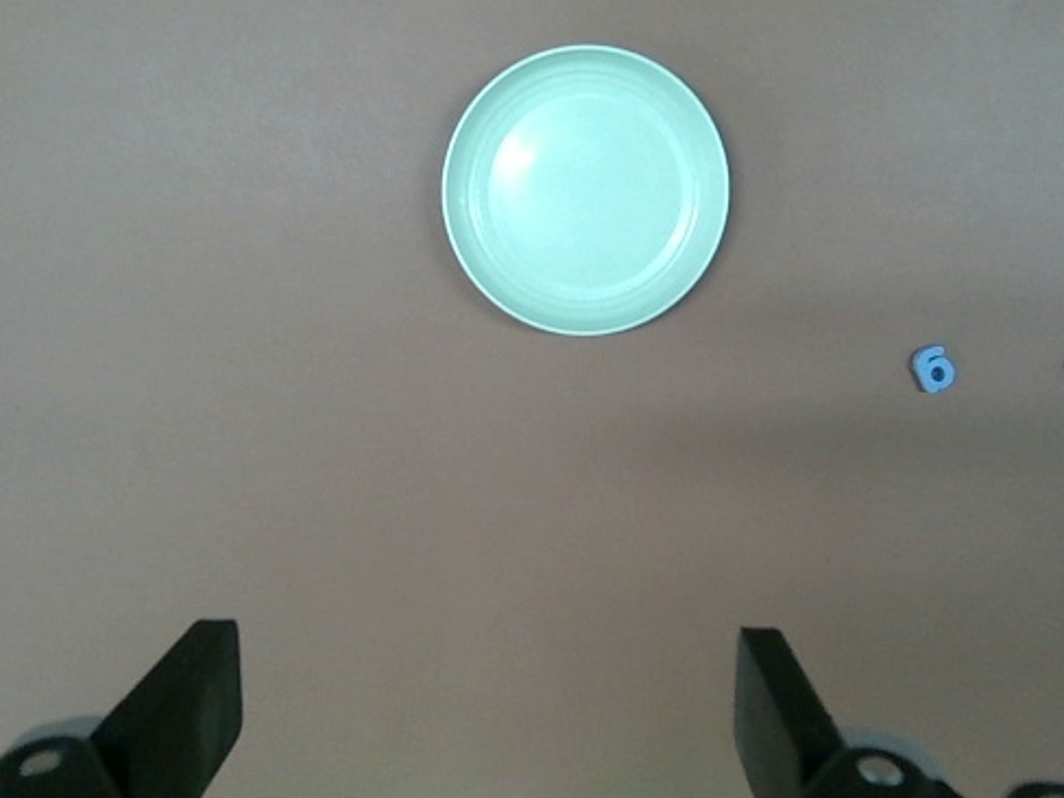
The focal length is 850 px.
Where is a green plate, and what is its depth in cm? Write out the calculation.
Location: (587, 190)
Edge pixels: (441, 190), (729, 190)
Apparent span = 729 - 441 = 288 px
Physical span: about 20.1 cm
Distance from the camera = focal length * physical span / apparent span = 850 * 20.1 / 288 = 59.3 cm
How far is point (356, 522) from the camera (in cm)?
66.2
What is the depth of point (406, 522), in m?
0.66
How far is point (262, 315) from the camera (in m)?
0.63
